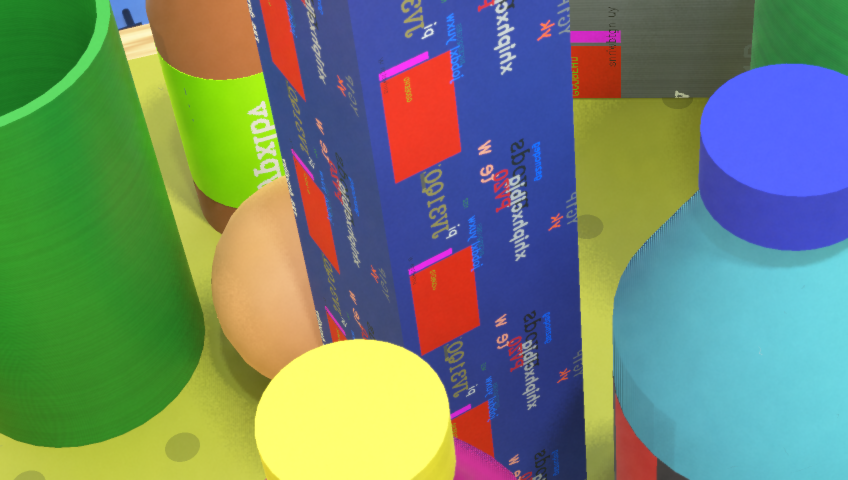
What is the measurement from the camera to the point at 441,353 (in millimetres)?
347

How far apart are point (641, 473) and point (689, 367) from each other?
0.04 metres

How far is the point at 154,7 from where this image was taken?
438 millimetres

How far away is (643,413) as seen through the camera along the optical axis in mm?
312

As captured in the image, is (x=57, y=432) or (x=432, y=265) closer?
(x=432, y=265)

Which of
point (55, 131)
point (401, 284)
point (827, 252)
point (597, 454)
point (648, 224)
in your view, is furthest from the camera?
point (648, 224)

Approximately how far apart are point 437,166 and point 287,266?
0.11m

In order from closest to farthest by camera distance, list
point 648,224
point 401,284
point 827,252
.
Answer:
1. point 827,252
2. point 401,284
3. point 648,224

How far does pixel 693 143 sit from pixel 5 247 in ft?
0.68

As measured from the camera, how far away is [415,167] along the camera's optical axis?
1.005 ft

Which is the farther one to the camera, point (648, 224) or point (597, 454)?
point (648, 224)

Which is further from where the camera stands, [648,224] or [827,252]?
[648,224]

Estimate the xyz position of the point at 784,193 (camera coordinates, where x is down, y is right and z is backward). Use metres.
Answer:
(-0.007, 0.056, -0.270)

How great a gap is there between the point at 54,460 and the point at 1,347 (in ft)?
0.14

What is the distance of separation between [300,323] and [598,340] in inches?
3.40

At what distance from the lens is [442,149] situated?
1.007 feet

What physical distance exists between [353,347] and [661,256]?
0.208 ft

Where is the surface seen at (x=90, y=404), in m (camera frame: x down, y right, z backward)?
(0.041, -0.084, -0.437)

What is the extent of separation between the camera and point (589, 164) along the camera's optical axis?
1.632 ft

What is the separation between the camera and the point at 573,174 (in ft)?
1.09

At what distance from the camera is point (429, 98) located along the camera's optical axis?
297mm

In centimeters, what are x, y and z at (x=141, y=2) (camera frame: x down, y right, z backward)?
(-23.3, -27.7, -169.8)

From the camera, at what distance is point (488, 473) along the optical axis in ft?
0.96
